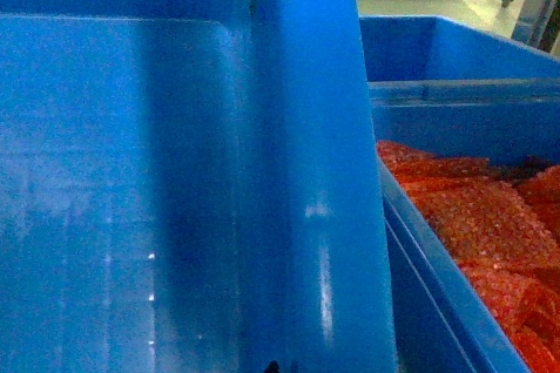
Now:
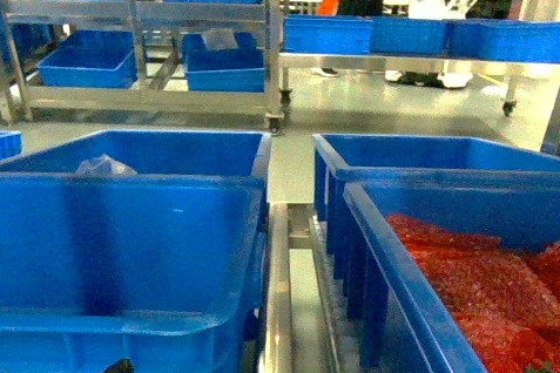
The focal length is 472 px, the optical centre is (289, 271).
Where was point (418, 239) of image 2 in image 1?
[406, 169]
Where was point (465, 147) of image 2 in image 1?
[430, 29]
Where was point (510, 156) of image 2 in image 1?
[482, 45]
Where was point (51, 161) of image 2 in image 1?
out of view
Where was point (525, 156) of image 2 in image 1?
[499, 45]
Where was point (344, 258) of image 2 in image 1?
hidden
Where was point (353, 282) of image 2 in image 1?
hidden
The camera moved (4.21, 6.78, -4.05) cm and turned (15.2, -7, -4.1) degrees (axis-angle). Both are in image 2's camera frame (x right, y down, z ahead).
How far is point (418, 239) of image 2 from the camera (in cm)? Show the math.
Same point in image 1: (406, 169)
Lens distortion: small
Corrected for the turn = (406, 169) rotated by (-15.2, 7, 4.1) degrees = (469, 305)
Parallax in y = 305 - 239 = 66 px
Pixels from centre = 305 - 271 = 34 px
Depth = (focal length * move down - pixels from centre * move ahead) / parallax = (472 * 6.78 - 34 * (-4.05)) / 66 = (3200.16 - (-137.7)) / 66 = 3337.86 / 66 = 50.6 cm
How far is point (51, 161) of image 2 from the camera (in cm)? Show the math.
Same point in image 1: out of view, so can't triangulate
Estimated depth ~ 73.1 cm
